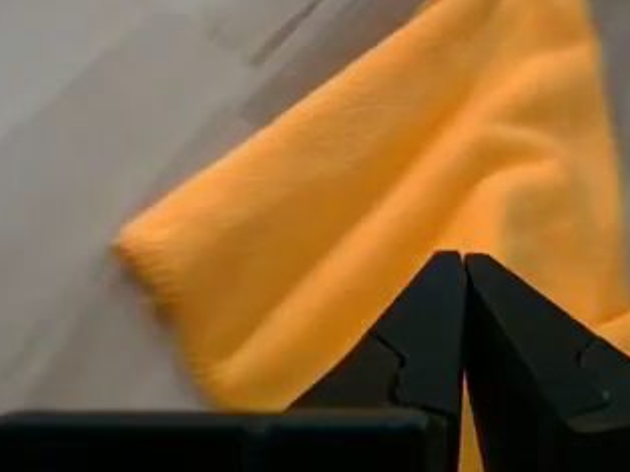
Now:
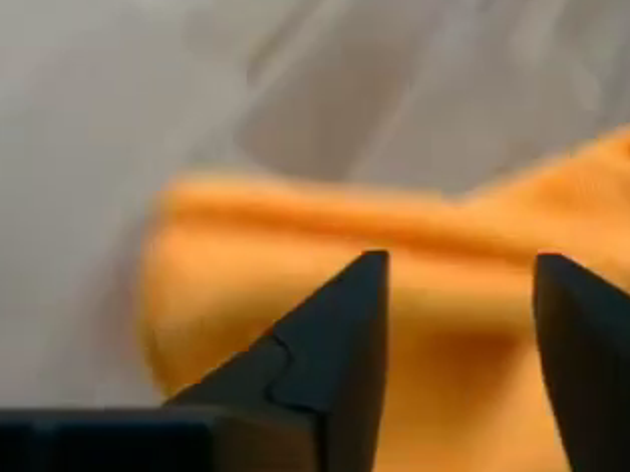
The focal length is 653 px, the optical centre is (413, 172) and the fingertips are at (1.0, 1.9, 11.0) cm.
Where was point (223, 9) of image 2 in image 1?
[238, 13]
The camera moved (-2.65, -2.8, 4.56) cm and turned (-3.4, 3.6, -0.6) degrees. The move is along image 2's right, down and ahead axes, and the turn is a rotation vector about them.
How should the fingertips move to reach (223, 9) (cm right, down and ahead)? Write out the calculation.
Same point in image 1: (238, 13)
Lens distortion: small
With the camera's turn undone = (238, 13) rotated by (3.4, -3.6, 0.6) degrees = (192, -34)
Shift in y = -34 - 9 = -43 px
Pixels from centre = -34 - 172 = -206 px
Depth = (focal length × move down - pixels from centre × move ahead) / shift = (653 × (-2.8) - (-206) × 4.56) / (-43) = (-1828.4 - (-939.36)) / (-43) = -889.04 / (-43) = 20.7 cm
Right of the camera = (x - centre x) × depth / focal length = (223 - 413) × 20.7 / 653 = -6.0 cm
Down from the camera = (y - centre y) × depth / focal length = (9 - 172) × 20.7 / 653 = -5.2 cm
From the fingertips = (right, down, depth) - fingertips = (-6.0, -5.2, 20.7) - (1.0, 1.9, 11.0) = (-7.0, -7.1, 9.7) cm
Is that point where the fingertips would close? no
